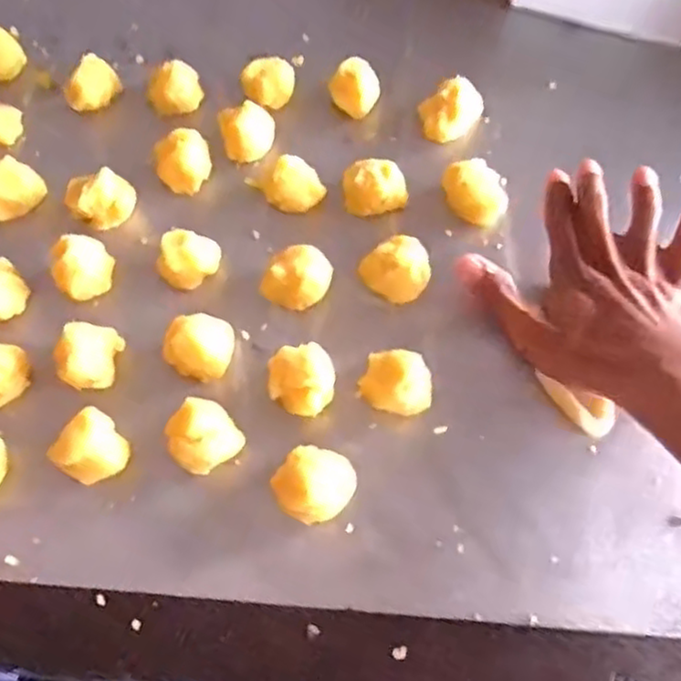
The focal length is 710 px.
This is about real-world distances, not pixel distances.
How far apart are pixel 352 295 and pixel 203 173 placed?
4.74 inches

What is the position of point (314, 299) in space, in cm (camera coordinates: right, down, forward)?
(-1.4, -2.2, 38.8)

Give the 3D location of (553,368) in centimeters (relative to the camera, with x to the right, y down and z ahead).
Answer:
(10.9, 1.4, 36.6)

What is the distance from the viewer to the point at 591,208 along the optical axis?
1.261 feet

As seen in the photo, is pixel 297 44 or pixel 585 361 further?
pixel 297 44

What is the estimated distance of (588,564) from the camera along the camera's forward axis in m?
0.333

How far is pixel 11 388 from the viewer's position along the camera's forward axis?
358mm

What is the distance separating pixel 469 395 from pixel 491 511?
2.37 inches

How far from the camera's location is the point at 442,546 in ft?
1.108

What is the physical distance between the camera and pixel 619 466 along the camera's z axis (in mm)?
356

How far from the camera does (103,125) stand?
466mm

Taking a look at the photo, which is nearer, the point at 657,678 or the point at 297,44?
the point at 657,678

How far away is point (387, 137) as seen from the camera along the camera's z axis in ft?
1.505

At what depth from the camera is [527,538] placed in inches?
13.40

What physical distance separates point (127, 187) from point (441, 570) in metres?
0.271

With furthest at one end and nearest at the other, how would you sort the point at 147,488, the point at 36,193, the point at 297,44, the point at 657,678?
the point at 297,44 → the point at 36,193 → the point at 147,488 → the point at 657,678

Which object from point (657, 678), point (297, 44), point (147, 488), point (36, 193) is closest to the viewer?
point (657, 678)

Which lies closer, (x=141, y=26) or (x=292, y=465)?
(x=292, y=465)

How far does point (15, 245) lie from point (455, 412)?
0.279m

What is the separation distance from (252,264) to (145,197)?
8.4 centimetres

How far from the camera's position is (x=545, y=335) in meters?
0.368

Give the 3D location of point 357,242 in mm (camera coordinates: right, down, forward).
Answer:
(10, -58, 420)

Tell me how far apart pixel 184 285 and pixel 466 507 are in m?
0.191
